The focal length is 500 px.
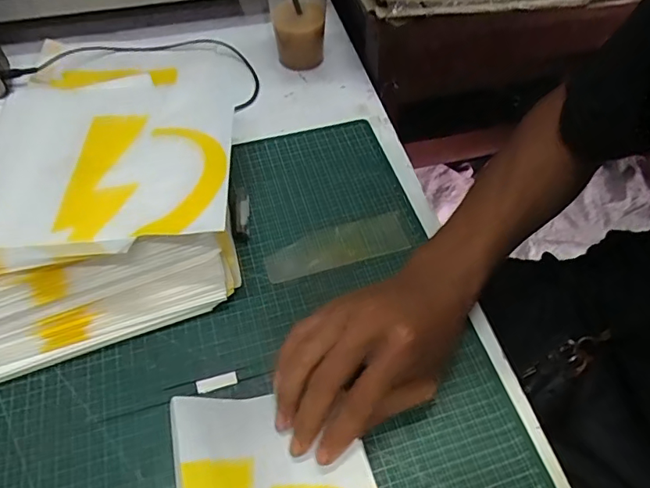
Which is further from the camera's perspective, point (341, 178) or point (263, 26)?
point (263, 26)

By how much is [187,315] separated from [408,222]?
0.655ft

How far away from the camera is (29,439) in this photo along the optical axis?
0.343 m

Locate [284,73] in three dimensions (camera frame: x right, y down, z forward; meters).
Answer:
(-0.047, -0.201, 0.595)

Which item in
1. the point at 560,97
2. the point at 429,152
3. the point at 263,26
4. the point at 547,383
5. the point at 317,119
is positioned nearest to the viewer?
the point at 560,97

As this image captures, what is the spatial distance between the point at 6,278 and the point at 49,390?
8.4 centimetres

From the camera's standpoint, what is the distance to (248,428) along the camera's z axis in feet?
1.021

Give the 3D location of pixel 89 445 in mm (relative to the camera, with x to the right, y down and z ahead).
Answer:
(-154, 132, 338)

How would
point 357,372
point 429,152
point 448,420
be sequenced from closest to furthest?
point 357,372 < point 448,420 < point 429,152

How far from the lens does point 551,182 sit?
40.8 cm

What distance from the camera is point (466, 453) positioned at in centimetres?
32.7

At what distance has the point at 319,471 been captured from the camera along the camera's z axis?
1.003 ft

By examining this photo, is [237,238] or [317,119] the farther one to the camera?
[317,119]

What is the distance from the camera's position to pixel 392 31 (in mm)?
489

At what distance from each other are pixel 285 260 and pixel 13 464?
228mm

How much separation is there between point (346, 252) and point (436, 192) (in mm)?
931

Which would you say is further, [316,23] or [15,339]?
[316,23]

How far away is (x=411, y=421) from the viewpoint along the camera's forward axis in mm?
338

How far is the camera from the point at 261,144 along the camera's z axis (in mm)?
506

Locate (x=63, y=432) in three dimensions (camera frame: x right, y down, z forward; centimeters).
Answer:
(-17.4, 12.5, 34.4)

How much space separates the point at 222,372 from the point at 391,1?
371mm

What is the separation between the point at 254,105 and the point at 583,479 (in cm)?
46.5

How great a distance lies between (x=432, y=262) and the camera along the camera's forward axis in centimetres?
35.6
